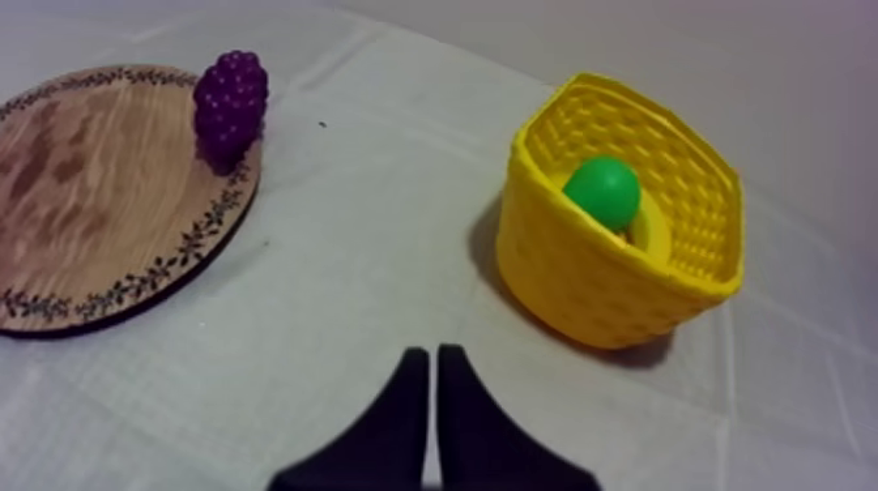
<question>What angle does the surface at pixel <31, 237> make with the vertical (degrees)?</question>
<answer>89°</answer>
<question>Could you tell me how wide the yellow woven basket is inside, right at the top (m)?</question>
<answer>0.219 m</answer>
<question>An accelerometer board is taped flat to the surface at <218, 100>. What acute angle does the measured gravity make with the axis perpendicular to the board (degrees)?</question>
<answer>20°</answer>
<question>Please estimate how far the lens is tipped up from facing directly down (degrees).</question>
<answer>44°</answer>
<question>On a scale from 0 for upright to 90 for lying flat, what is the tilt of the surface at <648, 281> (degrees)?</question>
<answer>5°</answer>
